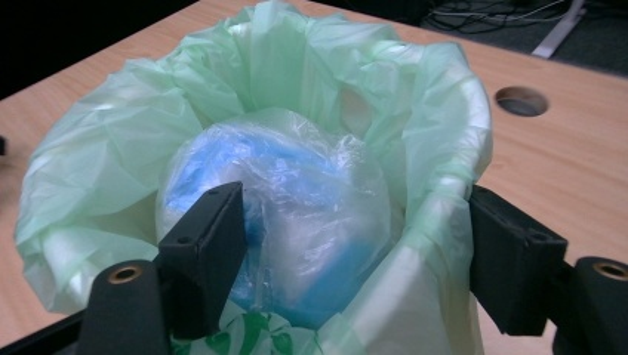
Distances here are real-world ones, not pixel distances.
Operator: What is the Euclidean distance between point (440, 19) and point (519, 113)?
Robot: Approx. 163.6 cm.
Operator: depth check: point (502, 18) vs point (532, 191), which is farther
Robot: Point (502, 18).
Operator: distance camera point (151, 274)
Robot: Approx. 6.0 cm.
Operator: What's the z-distance of point (519, 113) from the camera?
Robot: Approx. 31.3 cm.
Operator: Find the depth of point (553, 70).
Robot: Approx. 34.6 cm.
Operator: In terms of depth, which comes first from the camera: point (288, 296) or point (440, 19)?
Robot: Point (288, 296).
